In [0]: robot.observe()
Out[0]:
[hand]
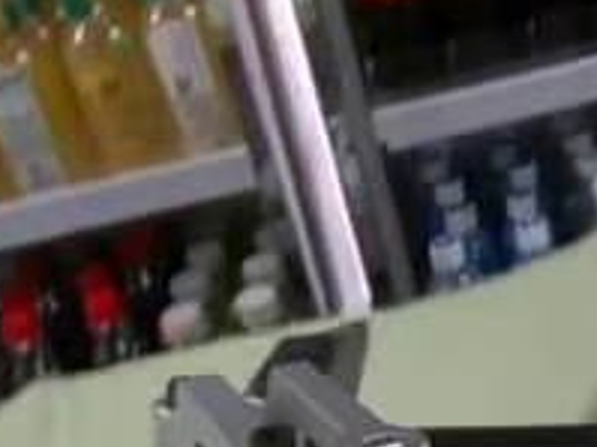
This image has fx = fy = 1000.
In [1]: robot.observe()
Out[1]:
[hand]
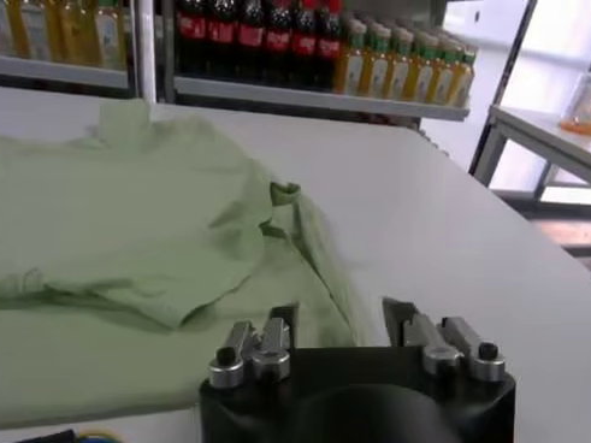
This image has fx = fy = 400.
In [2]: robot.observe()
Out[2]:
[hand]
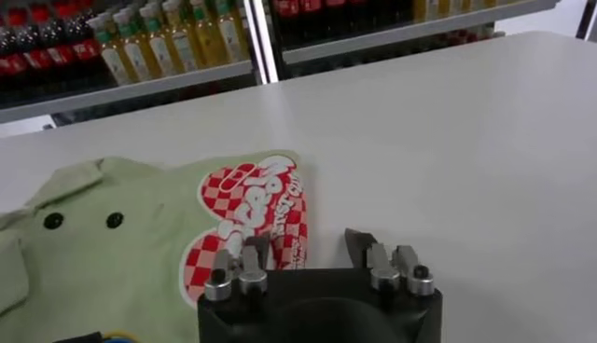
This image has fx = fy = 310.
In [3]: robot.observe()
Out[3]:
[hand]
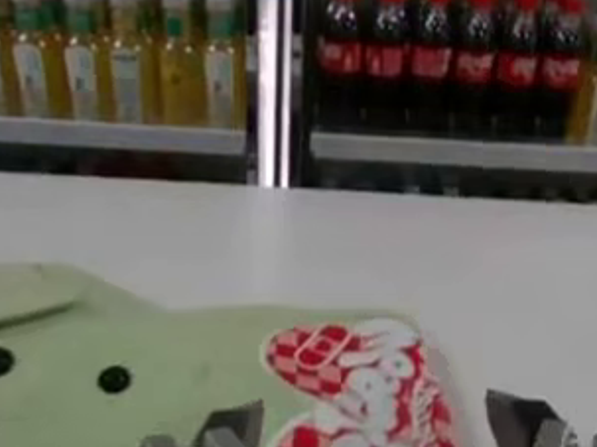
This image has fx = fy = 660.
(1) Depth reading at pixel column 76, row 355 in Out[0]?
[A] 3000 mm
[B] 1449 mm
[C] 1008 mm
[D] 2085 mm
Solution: [C] 1008 mm
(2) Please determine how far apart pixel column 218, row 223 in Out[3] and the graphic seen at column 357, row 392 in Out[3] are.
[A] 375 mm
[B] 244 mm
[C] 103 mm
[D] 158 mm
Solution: [B] 244 mm
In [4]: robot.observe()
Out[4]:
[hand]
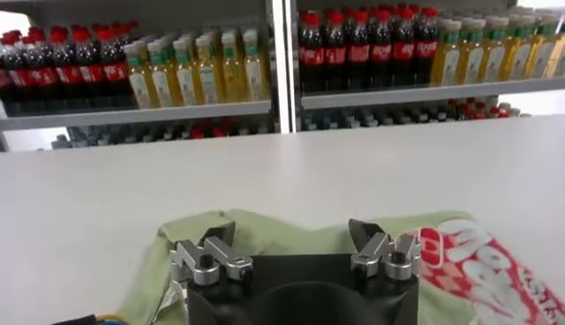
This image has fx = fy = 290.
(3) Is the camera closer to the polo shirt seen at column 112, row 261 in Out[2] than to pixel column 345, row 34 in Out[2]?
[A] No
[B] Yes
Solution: [B] Yes
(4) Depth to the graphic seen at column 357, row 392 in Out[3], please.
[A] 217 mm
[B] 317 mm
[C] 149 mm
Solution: [B] 317 mm
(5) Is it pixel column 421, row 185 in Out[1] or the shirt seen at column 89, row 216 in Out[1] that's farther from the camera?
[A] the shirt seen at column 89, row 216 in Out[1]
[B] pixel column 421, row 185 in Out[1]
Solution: [B] pixel column 421, row 185 in Out[1]
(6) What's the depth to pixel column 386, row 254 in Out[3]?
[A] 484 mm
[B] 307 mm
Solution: [A] 484 mm
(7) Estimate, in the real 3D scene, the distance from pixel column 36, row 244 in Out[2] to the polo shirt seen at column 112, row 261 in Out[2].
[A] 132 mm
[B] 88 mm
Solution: [B] 88 mm
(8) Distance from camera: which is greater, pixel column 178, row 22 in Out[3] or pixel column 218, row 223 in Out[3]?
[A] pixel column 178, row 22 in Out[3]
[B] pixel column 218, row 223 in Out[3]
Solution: [A] pixel column 178, row 22 in Out[3]
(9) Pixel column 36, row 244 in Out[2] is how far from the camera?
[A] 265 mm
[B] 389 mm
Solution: [A] 265 mm
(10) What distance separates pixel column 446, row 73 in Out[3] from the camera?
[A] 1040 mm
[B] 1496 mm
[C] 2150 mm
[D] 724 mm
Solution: [A] 1040 mm
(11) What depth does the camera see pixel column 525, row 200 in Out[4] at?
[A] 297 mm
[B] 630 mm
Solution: [A] 297 mm
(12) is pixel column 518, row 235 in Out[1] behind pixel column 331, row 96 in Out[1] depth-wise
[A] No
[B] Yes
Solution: [A] No
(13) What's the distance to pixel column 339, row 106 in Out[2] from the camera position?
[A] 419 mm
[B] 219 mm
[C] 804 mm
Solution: [A] 419 mm
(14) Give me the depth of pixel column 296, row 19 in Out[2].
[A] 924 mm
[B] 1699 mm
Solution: [A] 924 mm
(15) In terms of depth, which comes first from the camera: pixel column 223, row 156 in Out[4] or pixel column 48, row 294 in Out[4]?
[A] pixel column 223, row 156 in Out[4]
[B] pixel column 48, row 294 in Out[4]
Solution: [B] pixel column 48, row 294 in Out[4]
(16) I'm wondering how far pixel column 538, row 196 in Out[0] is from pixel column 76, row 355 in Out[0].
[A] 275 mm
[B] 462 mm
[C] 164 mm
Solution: [B] 462 mm
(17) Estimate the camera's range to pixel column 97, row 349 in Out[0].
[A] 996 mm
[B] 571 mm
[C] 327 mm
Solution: [A] 996 mm
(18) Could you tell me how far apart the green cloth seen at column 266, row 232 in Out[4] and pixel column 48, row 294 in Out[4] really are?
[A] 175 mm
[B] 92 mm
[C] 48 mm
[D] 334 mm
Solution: [A] 175 mm
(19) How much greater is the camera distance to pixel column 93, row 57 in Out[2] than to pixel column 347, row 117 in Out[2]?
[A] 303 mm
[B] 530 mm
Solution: [B] 530 mm
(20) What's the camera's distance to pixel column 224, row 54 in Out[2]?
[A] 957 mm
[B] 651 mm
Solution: [A] 957 mm
